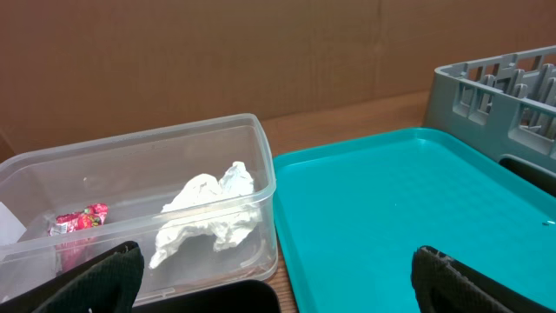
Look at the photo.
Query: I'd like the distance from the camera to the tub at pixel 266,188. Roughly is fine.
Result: 24 cm
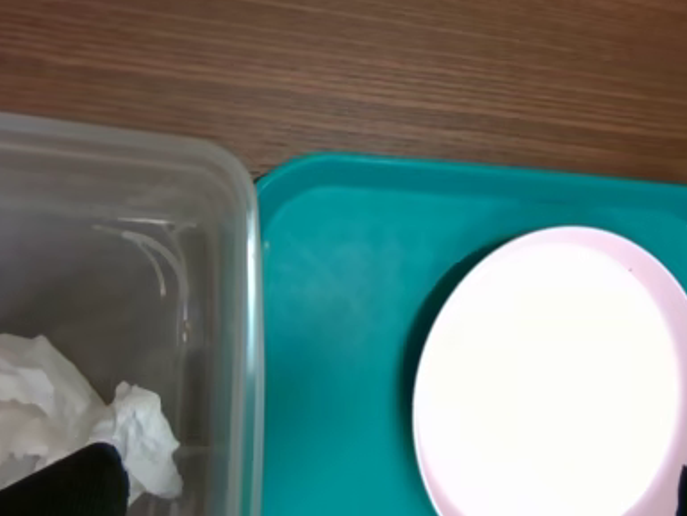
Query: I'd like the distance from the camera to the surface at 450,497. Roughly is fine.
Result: 29 cm
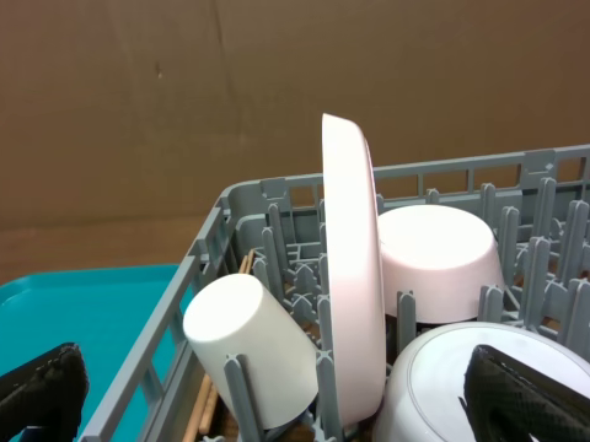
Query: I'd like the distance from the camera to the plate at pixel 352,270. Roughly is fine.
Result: 16 cm
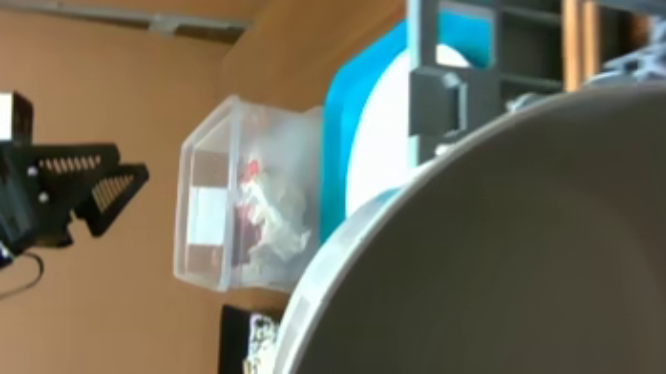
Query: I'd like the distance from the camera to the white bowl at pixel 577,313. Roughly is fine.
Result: 14 cm
